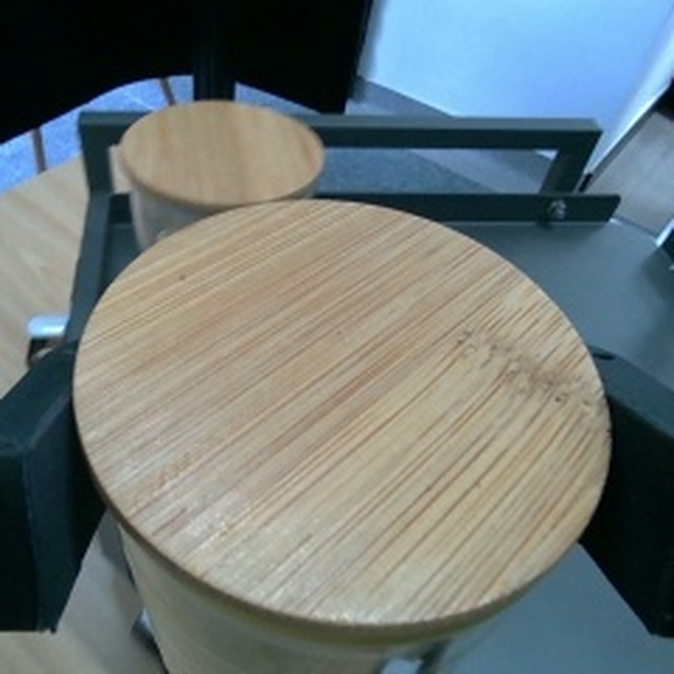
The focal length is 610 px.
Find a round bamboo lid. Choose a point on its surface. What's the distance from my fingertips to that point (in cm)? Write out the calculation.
Where the fingertips would meet: pixel (316, 372), depth ≈ 11.2 cm
Round bamboo lid: pixel (341, 414), depth ≈ 6.1 cm
Ahead = object depth - fingertip depth = 6.1 - 11.2 = -5.1 cm
Right of the fingertips ≈ -0.2 cm
Down from the fingertips ≈ 0.1 cm
Total distance = √(ahead² + right² + down²) = √((-5.1)² + (-0.2)² + 0.1²) = 5.1 cm
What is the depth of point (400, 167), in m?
1.691
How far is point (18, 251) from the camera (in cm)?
47.3
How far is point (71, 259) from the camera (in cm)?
47.0
